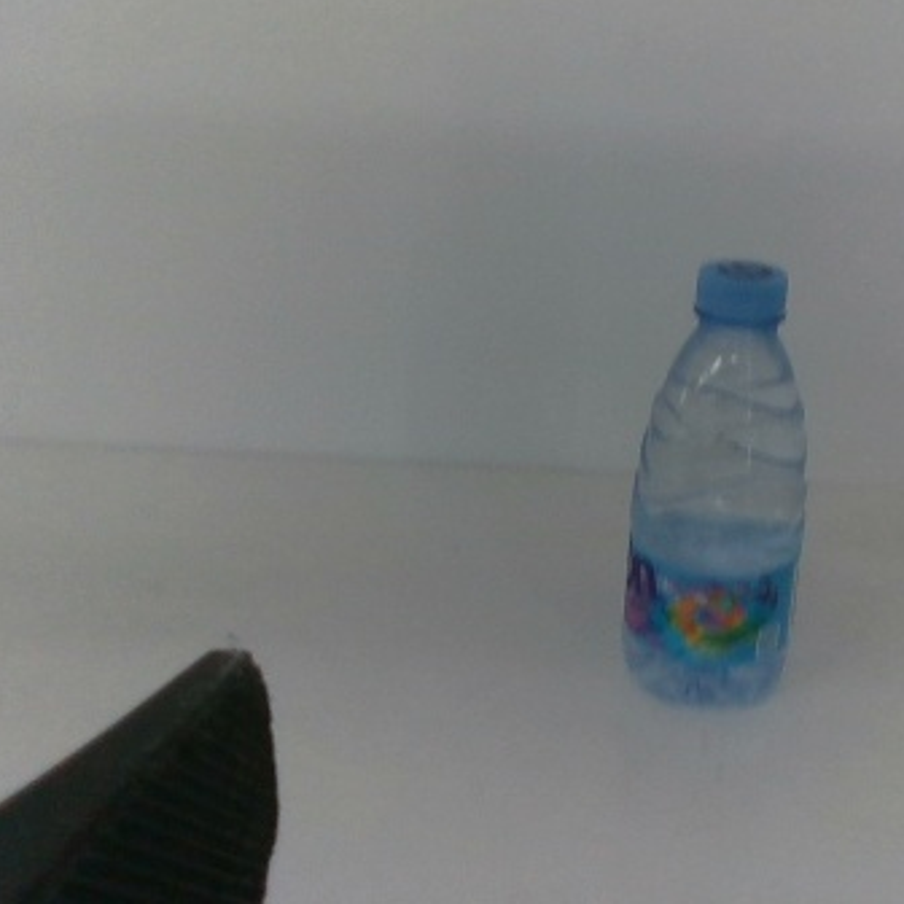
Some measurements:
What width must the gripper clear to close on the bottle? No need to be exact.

6cm

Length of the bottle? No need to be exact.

17cm

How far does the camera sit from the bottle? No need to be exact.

44cm

